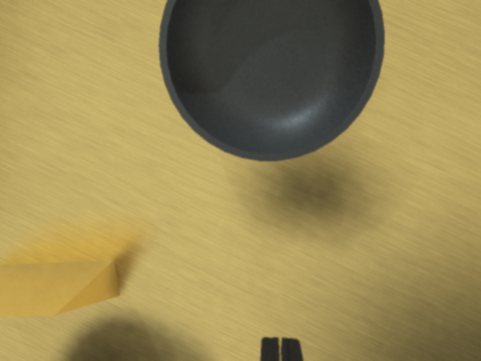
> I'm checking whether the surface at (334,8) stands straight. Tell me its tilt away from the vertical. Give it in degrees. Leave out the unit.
52
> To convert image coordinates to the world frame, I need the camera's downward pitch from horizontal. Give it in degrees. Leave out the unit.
74
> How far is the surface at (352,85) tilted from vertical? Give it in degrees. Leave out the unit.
35
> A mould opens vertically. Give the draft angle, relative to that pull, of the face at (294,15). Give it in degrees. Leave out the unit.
90
